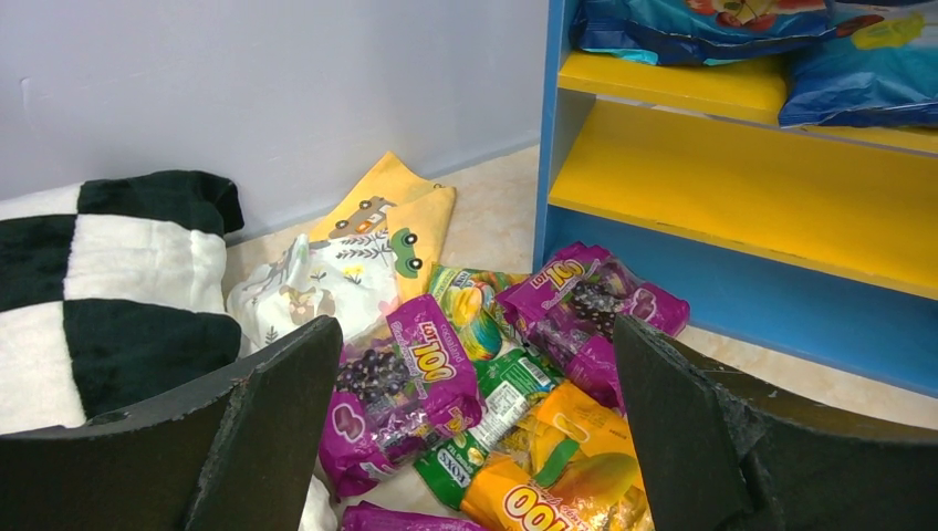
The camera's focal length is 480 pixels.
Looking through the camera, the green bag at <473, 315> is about 21.2 inches away.
